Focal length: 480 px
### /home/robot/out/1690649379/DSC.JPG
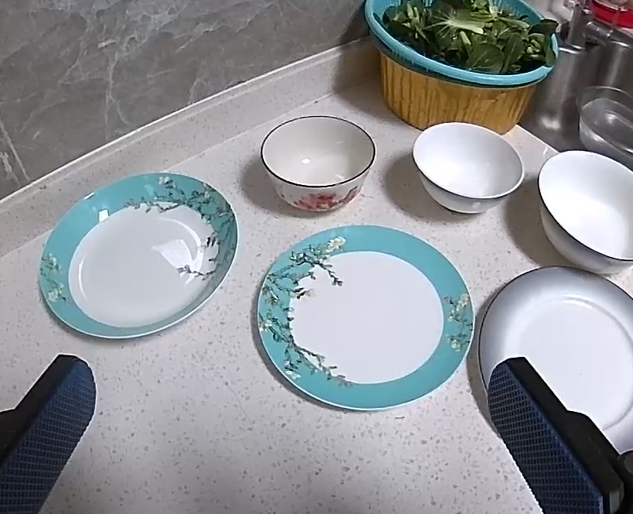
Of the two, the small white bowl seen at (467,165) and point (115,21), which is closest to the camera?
Looks like point (115,21).
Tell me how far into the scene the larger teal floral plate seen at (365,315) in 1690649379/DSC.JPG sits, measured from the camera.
45 cm or so.
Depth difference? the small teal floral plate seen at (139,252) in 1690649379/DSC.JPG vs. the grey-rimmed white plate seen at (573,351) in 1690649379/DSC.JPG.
The gap is 9 cm.
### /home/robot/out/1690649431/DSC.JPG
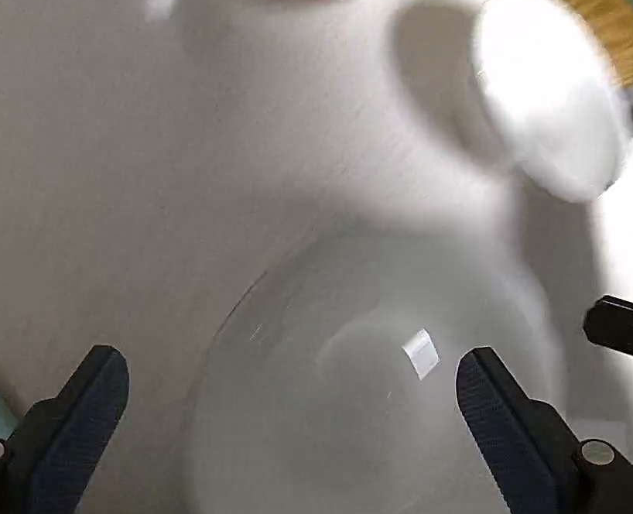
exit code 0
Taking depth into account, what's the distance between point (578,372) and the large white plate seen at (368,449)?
Roughly 16 cm in a straight line.
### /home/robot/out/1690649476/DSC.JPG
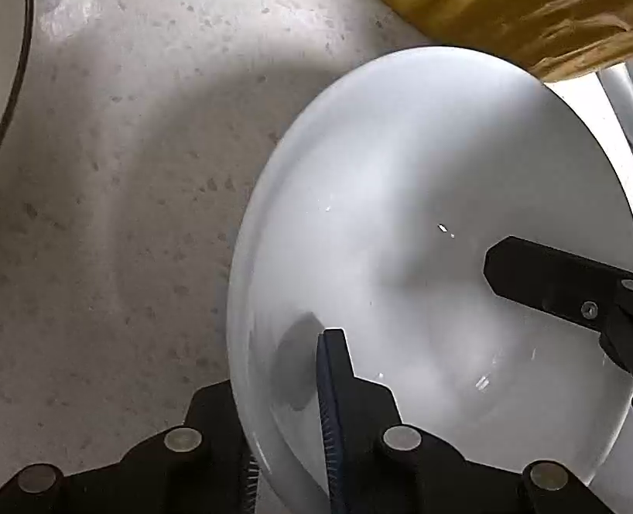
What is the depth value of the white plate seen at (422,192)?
I'd estimate 14 cm.
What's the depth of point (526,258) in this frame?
Its depth is about 13 cm.
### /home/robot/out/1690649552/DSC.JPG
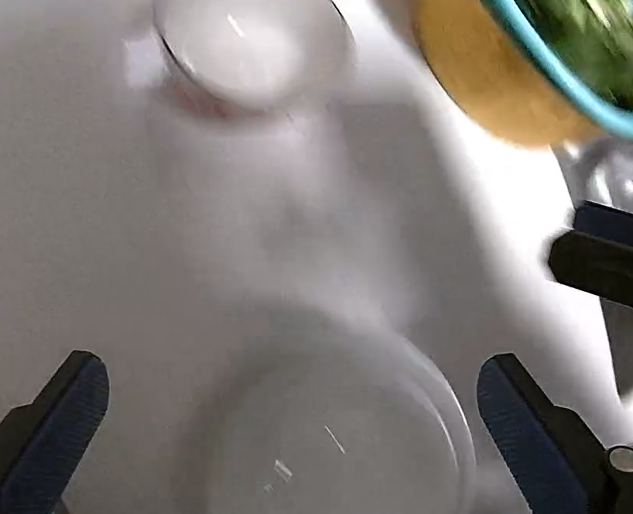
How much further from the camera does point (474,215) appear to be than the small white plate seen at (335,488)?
The gap is 10 cm.
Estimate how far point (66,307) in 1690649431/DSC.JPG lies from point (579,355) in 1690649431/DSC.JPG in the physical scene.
Estimated: 29 cm.
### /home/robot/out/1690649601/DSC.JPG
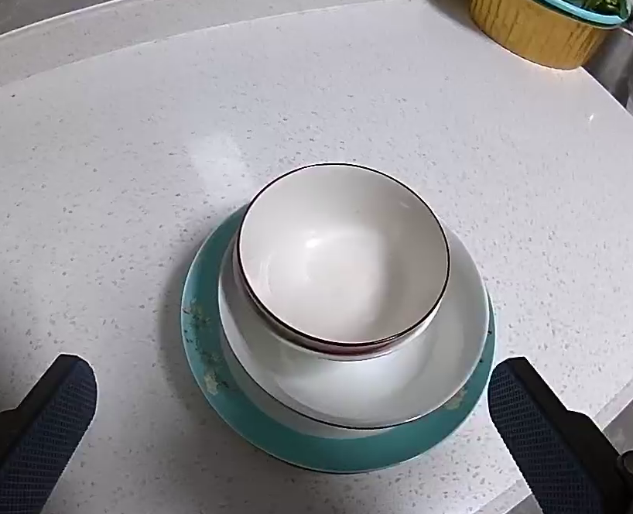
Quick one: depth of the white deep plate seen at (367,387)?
The white deep plate seen at (367,387) sits about 28 cm away.
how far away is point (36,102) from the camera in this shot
Maybe 44 cm.
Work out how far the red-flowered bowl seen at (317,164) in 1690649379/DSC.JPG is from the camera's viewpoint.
About 58 cm.
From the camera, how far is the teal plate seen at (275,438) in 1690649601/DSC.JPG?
Roughly 27 cm.
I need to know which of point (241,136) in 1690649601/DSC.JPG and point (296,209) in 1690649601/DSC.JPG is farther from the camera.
Farther: point (241,136) in 1690649601/DSC.JPG
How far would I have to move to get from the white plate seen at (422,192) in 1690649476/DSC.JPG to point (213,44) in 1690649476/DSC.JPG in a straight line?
Around 8 cm.
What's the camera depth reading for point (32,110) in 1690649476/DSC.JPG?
Close to 11 cm.
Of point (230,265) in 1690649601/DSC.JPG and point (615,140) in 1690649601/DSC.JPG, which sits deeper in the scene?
It would be point (615,140) in 1690649601/DSC.JPG.
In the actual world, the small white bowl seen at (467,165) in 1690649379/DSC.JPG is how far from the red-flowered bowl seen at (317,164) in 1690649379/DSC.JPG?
That's roughly 18 cm.
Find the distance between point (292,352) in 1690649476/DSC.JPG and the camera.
The depth is 12 cm.
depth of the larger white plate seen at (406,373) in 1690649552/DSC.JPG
29 cm.
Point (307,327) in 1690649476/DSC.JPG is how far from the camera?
Somewhere near 12 cm.
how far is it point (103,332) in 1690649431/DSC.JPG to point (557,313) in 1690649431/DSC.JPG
Around 25 cm, point to point.
